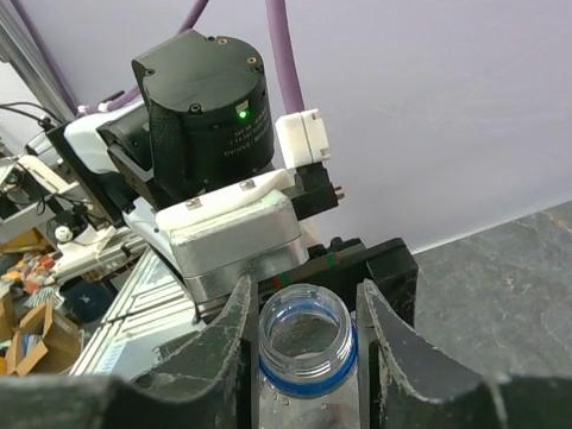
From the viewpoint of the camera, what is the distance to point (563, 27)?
60.9 centimetres

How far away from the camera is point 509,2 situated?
0.604 m

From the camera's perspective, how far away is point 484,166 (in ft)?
2.350

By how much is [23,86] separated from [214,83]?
2.062 feet

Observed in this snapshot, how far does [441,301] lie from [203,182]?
18.32 inches

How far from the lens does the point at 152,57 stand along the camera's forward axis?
0.229 m

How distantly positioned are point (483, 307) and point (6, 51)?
74.2 cm

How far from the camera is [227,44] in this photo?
23.1cm

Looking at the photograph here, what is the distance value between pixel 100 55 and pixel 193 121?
1.891ft

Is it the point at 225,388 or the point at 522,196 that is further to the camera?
the point at 522,196

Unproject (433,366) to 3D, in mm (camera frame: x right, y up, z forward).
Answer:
(25, -26, 78)

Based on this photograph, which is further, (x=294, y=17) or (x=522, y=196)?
(x=522, y=196)

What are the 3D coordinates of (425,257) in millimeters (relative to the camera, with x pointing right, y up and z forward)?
(215, -66, 706)

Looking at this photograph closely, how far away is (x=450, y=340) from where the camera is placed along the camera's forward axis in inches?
21.58

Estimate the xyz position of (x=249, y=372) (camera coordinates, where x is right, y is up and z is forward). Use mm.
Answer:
(-6, -27, 78)

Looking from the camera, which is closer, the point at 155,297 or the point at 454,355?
the point at 454,355

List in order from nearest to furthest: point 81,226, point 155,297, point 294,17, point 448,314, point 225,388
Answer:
point 225,388 < point 448,314 < point 294,17 < point 155,297 < point 81,226

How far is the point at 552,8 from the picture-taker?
600 mm

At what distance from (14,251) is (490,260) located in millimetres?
4602

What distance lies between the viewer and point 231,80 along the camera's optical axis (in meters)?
0.217

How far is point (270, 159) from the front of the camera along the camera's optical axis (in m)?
0.251

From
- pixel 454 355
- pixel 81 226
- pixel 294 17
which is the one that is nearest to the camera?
pixel 454 355

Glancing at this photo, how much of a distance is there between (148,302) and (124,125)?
30.79 inches
